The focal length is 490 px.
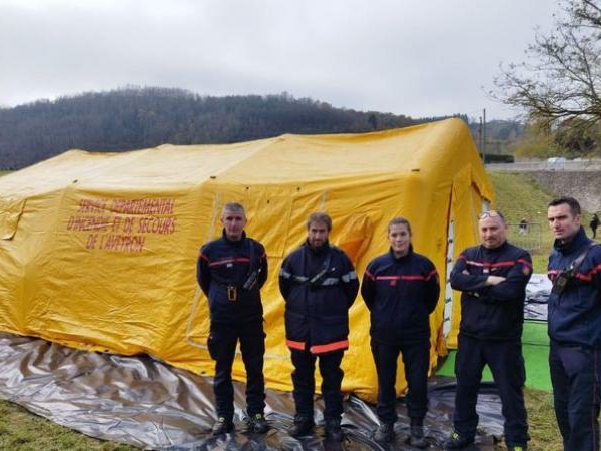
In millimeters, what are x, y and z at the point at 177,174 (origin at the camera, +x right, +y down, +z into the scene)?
(-1463, -604, 5875)

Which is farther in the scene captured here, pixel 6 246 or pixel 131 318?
pixel 6 246

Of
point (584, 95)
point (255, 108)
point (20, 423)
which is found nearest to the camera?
point (20, 423)

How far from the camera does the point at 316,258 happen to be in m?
3.48

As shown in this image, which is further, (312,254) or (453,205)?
(453,205)

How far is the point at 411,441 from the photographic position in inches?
135

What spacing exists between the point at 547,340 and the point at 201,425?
4278mm

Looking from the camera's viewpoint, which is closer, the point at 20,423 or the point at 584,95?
the point at 20,423

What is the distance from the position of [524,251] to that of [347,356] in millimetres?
1771

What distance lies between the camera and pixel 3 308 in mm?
6380

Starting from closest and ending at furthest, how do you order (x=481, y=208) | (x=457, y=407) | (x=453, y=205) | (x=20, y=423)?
1. (x=457, y=407)
2. (x=20, y=423)
3. (x=453, y=205)
4. (x=481, y=208)

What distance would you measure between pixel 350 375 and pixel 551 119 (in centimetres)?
1029

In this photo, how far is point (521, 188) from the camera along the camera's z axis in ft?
100

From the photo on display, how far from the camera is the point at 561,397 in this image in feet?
9.50

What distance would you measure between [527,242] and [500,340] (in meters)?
17.3

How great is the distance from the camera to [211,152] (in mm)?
6598

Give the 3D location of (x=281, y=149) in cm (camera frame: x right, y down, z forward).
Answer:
(-22, -90, 586)

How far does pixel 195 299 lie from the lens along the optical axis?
5062mm

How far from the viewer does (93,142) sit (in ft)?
194

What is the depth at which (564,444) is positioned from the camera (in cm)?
297

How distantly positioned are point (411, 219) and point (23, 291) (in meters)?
4.91

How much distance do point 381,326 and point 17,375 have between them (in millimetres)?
3751

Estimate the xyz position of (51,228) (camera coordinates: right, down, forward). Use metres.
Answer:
(-3.16, 0.03, 6.27)
